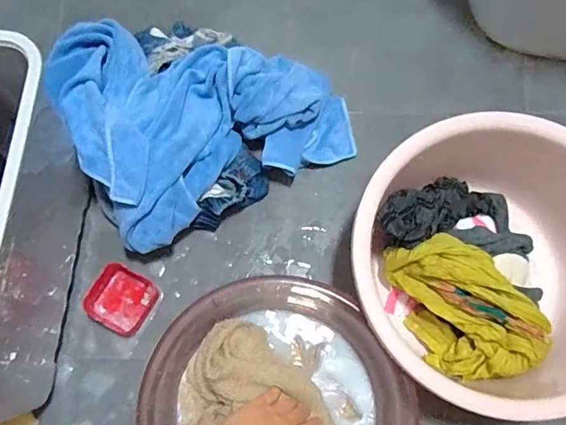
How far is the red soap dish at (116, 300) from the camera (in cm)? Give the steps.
Endpoints: (137, 273), (104, 327)
Real size ~ 9.9 cm
Size in the image = sqrt((137 - 104)**2 + (327 - 273)**2) = 63 px
Focal length ~ 480 px
Distance from the camera = focal length * real size / size in the image = 480 * 9.9 / 63 = 75.4 cm
